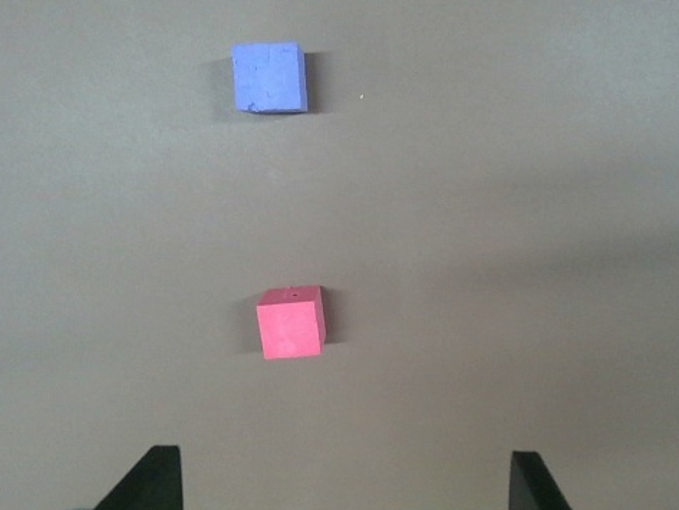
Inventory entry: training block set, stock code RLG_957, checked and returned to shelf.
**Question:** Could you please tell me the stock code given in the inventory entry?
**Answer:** RLG_957

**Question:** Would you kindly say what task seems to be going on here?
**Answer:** Possibly picking up or stacking blocks

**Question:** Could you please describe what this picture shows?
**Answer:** A blue cube and a pink cube sit apart on a plain grey-brown surface, with two dark gripper tips showing at the bottom edge.

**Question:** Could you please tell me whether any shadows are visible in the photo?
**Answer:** Yes, there are shadows visible.

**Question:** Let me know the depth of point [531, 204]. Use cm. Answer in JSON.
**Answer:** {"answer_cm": 59.2}

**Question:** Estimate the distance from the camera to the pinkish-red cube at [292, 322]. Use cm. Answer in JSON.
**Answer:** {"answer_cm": 57.4}

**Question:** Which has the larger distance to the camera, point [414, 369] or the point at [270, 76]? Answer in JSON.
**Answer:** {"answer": "point [414, 369]"}

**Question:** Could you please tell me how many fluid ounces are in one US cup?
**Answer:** 8 US fluid ounces

